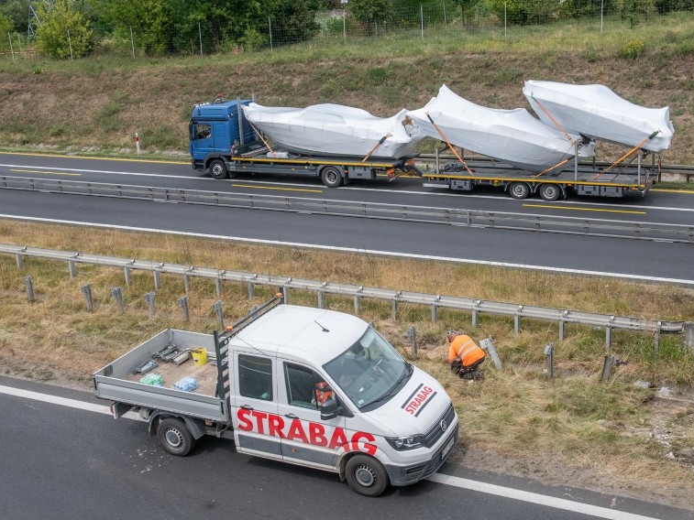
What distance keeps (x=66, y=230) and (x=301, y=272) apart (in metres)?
9.17

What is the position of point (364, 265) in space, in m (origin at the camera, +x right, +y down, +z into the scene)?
(0.40, 0.12, 19.36)

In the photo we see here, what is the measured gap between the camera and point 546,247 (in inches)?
821

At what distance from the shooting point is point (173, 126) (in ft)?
134

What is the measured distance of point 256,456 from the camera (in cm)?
1053

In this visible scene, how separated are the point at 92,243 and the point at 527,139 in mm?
13234

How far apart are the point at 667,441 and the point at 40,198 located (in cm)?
2461

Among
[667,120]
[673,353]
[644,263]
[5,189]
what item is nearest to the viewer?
[673,353]

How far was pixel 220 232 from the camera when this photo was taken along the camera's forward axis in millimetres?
23978

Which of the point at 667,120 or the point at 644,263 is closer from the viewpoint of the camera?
the point at 644,263

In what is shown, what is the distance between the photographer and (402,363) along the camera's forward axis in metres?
10.7

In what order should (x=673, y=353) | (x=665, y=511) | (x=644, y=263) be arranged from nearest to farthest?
(x=665, y=511)
(x=673, y=353)
(x=644, y=263)

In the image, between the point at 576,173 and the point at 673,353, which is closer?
the point at 673,353

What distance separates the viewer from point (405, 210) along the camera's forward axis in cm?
2392

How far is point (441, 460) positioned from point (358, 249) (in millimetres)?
12083

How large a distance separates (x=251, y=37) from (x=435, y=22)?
10755 mm

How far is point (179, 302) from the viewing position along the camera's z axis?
624 inches

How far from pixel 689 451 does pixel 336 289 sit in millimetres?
7204

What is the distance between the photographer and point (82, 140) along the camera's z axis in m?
42.2

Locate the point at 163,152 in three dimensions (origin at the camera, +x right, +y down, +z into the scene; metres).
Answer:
(-8.41, -4.94, 38.63)

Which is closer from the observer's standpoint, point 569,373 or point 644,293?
point 569,373

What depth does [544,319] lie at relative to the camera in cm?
1399

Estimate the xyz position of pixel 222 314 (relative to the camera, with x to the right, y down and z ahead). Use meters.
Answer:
(-2.30, 1.01, 15.54)
